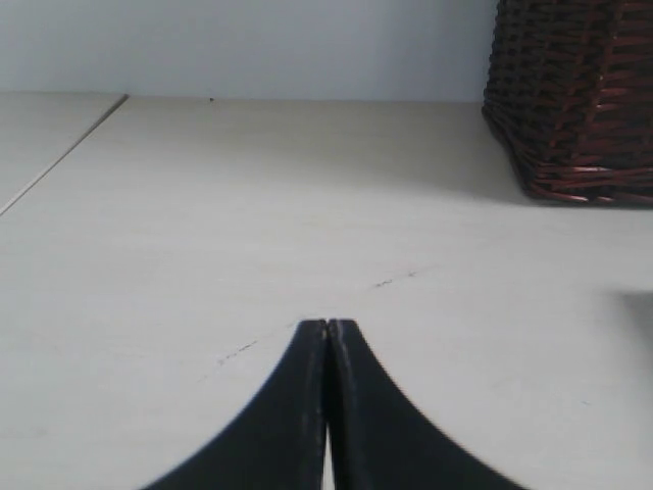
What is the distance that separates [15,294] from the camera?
0.382m

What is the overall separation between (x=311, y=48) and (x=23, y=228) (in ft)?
1.281

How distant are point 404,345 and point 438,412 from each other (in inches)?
2.00

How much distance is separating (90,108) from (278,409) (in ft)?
2.241

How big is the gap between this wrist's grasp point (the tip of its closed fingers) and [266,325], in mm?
238

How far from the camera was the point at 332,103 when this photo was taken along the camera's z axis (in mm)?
671

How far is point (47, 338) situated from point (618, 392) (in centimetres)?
36.7

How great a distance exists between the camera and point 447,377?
313mm

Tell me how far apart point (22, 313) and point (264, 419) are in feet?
1.177

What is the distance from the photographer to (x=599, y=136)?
41.7 cm

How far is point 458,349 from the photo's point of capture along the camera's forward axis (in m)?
0.330

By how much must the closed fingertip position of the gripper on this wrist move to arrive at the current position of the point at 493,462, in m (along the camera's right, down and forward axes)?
(0.088, 0.096, 0.150)

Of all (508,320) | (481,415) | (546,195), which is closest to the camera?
(481,415)

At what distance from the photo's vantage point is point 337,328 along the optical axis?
110 mm

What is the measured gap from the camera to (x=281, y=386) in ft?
0.279

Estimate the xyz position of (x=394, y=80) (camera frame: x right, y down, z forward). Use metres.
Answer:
(0.091, -0.186, 0.660)

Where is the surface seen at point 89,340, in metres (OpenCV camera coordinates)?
(-0.160, 0.080, 0.344)

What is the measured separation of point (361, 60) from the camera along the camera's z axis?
650 millimetres

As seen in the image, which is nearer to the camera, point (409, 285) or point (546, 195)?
point (409, 285)

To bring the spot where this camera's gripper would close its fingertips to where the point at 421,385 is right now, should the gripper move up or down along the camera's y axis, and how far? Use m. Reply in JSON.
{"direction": "down", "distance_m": 0.068}

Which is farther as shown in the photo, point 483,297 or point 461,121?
point 461,121

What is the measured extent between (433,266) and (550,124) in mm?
166

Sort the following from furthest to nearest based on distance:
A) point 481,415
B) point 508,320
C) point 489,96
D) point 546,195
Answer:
point 489,96, point 546,195, point 508,320, point 481,415

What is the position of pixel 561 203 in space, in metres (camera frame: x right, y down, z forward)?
(0.217, -0.017, 0.464)

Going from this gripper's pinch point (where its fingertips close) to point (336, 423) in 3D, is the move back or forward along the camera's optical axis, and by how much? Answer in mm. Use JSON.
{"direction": "back", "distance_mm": 23}

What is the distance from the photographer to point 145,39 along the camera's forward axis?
65.8 centimetres

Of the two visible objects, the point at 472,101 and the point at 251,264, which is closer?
the point at 251,264
